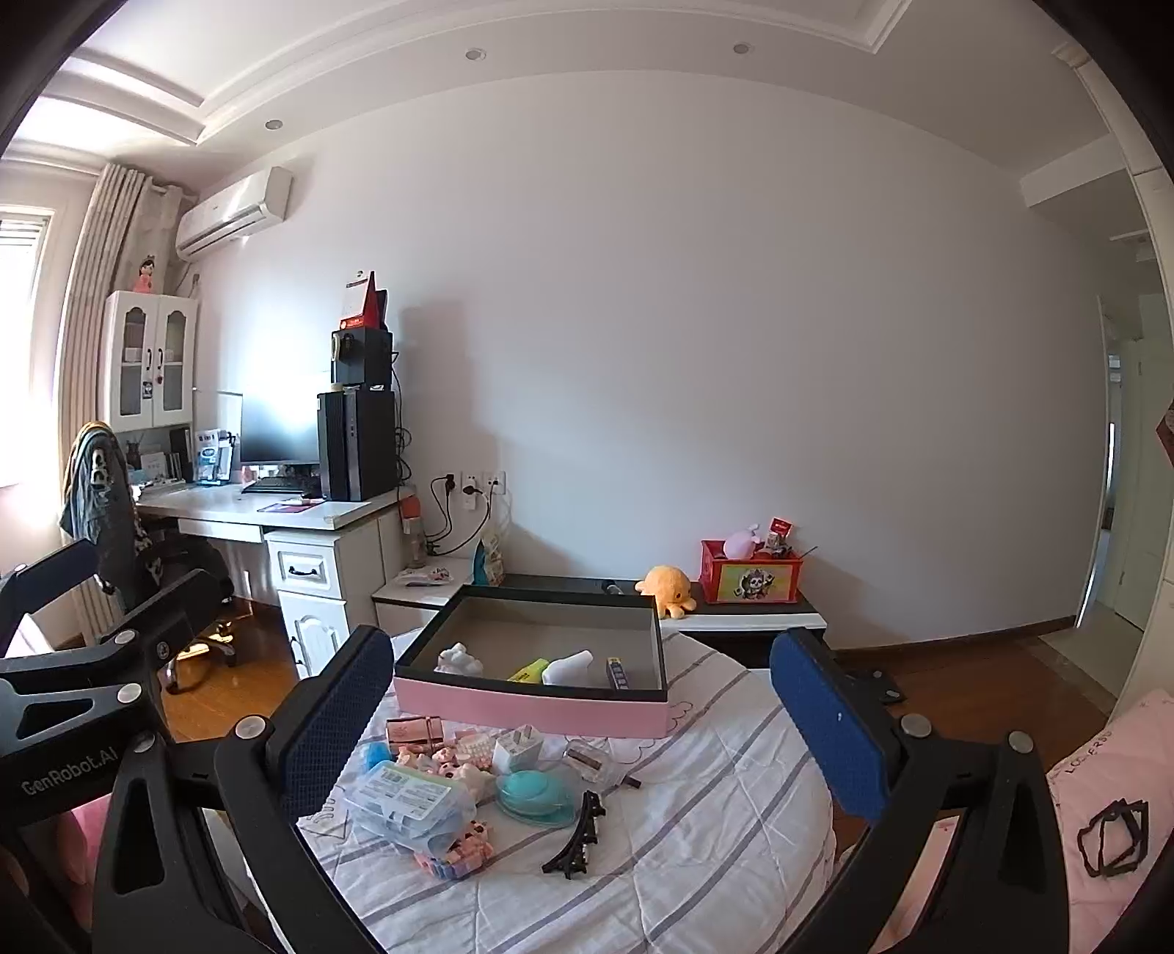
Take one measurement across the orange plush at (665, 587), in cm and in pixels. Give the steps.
Real size ≈ 17.5 cm
Opposite edges: (649, 570), (686, 611)
Size in the image = sqrt((686 - 649)^2 + (611 - 570)^2) = 55 px
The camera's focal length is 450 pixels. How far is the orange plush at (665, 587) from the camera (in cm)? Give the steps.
Depth = focal length * real size / size in the image = 450 * 17.5 / 55 = 143.2 cm
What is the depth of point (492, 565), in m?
1.55
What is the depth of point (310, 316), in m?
1.61
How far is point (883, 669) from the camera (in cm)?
154.4
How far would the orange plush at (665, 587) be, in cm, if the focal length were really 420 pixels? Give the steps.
Depth = focal length * real size / size in the image = 420 * 17.5 / 55 = 133.6 cm
